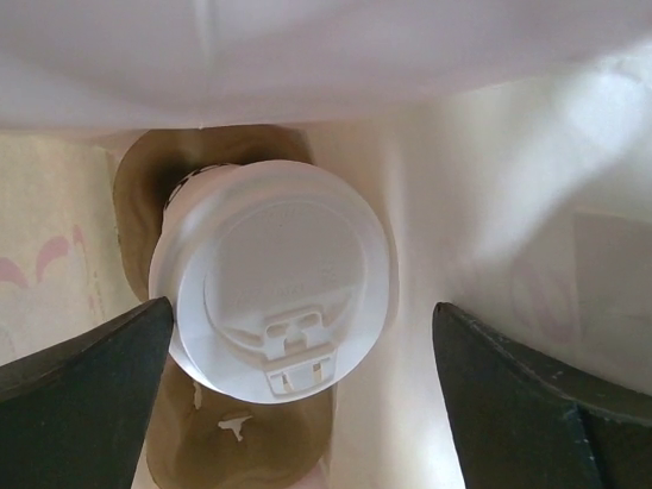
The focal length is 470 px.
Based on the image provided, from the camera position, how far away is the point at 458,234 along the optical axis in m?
0.135

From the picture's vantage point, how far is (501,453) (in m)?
0.094

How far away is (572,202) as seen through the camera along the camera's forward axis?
10.1 cm

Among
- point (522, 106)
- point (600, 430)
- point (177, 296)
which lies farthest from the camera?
point (177, 296)

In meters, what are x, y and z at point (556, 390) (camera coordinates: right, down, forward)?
(0.040, 0.025, 0.080)

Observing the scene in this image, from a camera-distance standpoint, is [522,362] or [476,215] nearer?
[522,362]

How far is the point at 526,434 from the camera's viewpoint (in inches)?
3.27

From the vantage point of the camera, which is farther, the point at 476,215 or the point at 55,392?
the point at 476,215

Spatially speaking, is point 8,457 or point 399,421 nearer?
point 8,457

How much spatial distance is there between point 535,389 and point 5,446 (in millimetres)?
88

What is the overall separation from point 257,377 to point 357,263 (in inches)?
1.92

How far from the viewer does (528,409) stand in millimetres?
82

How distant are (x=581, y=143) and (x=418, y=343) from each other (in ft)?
0.283

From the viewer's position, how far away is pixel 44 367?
3.51 inches

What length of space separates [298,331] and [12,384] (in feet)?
0.278

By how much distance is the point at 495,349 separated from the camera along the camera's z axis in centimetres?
10.4

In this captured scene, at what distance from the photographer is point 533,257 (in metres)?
0.110

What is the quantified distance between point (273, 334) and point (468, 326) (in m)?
0.060

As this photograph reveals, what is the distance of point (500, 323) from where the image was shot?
0.122 m

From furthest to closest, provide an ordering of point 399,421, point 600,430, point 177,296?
1. point 399,421
2. point 177,296
3. point 600,430

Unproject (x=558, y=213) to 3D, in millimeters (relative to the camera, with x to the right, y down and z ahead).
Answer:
(52, -7, 104)

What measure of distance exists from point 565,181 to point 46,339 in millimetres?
171

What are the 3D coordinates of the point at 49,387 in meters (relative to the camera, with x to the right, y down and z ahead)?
(-0.050, 0.026, 0.082)
